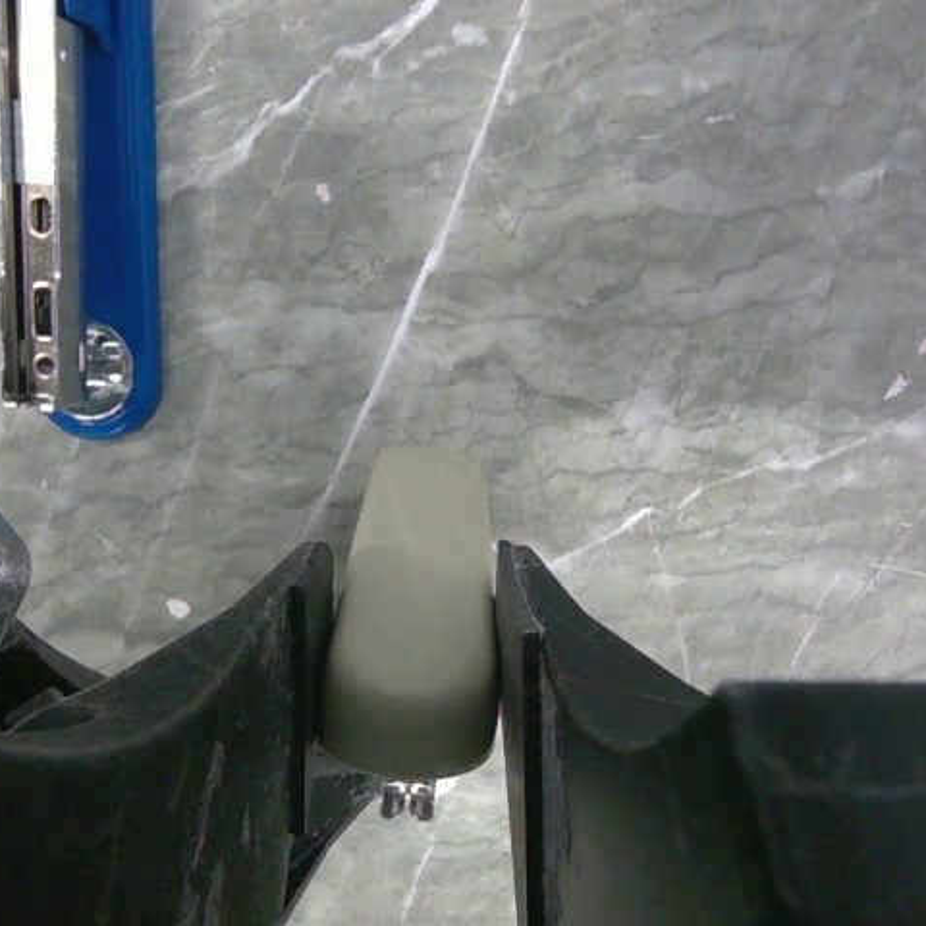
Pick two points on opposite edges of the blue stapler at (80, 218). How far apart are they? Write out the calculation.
True size ≈ 3.9 cm
Edge pixels: (2, 221), (158, 217)
Size in the image = √((158 - 2)² + (221 - 217)²) = 156 px
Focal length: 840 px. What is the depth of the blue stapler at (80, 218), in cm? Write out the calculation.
Distance from the camera = focal length × true size / size in the image = 840 × 3.9 / 156 = 21.0 cm
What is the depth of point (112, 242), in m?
0.226
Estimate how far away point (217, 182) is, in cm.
22.7
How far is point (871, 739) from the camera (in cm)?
3.3
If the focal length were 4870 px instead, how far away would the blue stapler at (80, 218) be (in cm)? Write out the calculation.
Distance from the camera = focal length × true size / size in the image = 4870 × 3.9 / 156 = 121.8 cm
